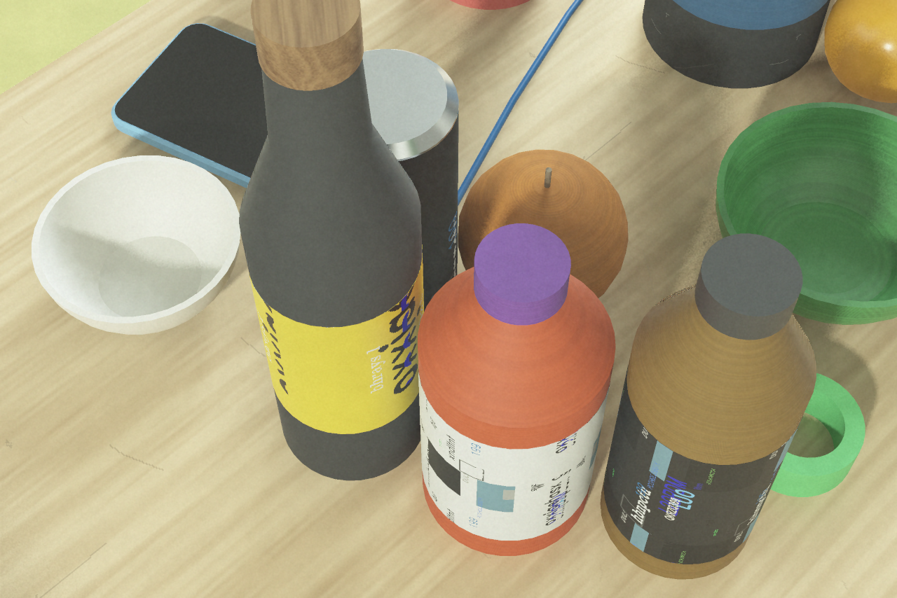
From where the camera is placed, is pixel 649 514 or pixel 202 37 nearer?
pixel 649 514

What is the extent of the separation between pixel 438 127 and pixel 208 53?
0.749 feet

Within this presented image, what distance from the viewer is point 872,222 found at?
616 millimetres

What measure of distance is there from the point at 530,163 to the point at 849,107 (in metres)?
0.151

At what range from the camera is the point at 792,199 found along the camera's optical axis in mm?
621

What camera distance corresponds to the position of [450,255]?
0.547 meters

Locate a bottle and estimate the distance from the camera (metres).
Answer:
(512, 394), 0.441 metres

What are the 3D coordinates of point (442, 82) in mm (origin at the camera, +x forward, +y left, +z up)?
(490, 2, 77)

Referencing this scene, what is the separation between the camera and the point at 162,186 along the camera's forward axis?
0.606 meters

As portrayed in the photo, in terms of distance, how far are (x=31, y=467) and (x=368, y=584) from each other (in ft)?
0.480

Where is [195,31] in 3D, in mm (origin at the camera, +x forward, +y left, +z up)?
(677, 125, 132)

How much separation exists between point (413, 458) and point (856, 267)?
0.214m

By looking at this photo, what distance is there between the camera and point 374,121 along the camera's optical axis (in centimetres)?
48.0

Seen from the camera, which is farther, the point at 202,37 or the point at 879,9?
the point at 202,37

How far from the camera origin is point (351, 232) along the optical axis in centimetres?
42.5

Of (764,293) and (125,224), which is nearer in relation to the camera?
(764,293)

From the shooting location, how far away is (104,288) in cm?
59.7

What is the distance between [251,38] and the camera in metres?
0.686
